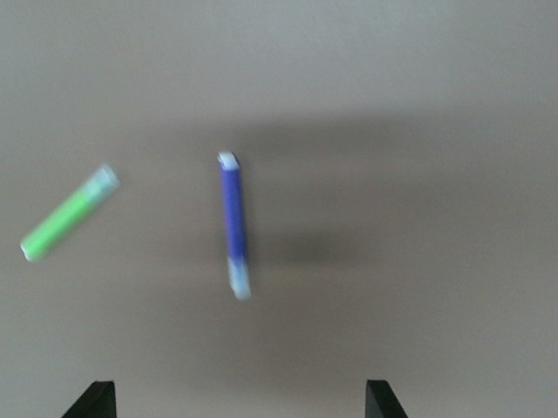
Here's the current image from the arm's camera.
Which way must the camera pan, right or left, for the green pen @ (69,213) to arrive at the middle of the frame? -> left
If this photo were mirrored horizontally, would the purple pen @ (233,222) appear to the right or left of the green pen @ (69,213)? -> left
